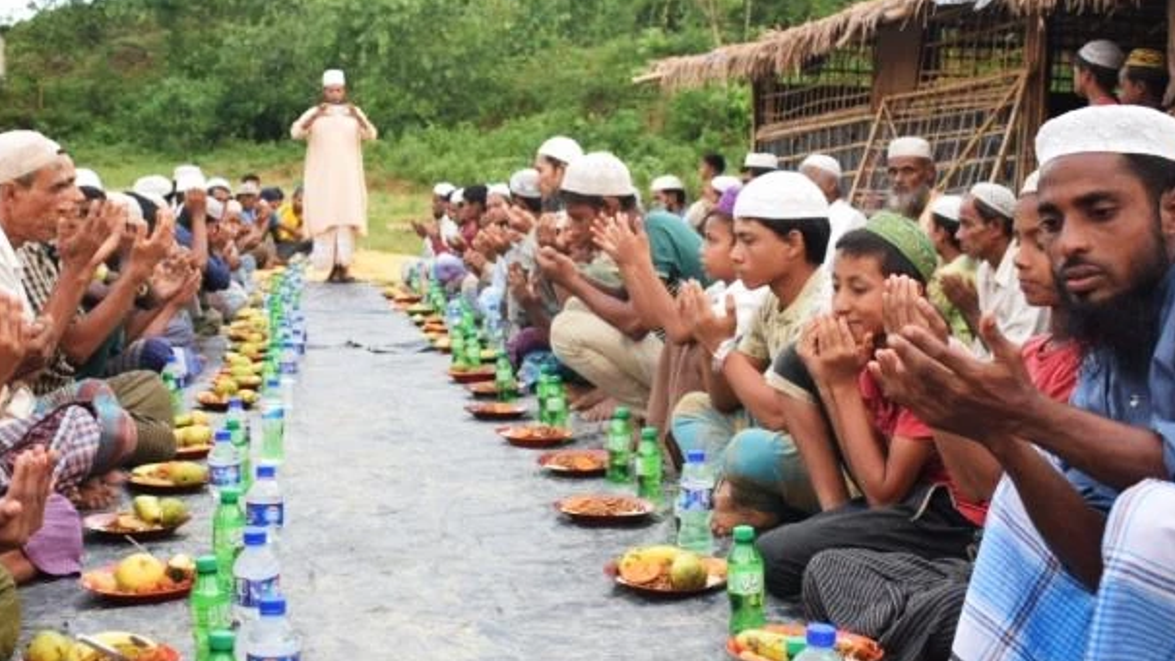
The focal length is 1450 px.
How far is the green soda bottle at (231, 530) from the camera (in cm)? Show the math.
Opposite edges: (228, 486), (228, 574)
True size ≈ 29.5 cm
Size in the image = 574 - 486 = 88 px
Distance = focal length * true size / size in the image = 1450 * 29.5 / 88 = 486.1 cm
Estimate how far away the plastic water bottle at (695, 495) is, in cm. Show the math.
Opposite edges: (695, 450), (694, 550)
True size ≈ 35.4 cm
Size in the image = sqrt((695 - 694)^2 + (550 - 450)^2) = 100 px
Distance = focal length * true size / size in the image = 1450 * 35.4 / 100 = 513.3 cm
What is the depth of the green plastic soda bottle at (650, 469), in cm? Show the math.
Opposite edges: (650, 426), (650, 501)
True size ≈ 30.9 cm
Size in the image = 501 - 426 = 75 px
Distance = focal length * true size / size in the image = 1450 * 30.9 / 75 = 597.4 cm
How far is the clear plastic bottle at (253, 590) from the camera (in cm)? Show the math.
Opposite edges: (245, 527), (249, 638)
True size ≈ 29.3 cm
Size in the image = sqrt((249 - 245)^2 + (638 - 527)^2) = 111 px
Distance = focal length * true size / size in the image = 1450 * 29.3 / 111 = 382.7 cm
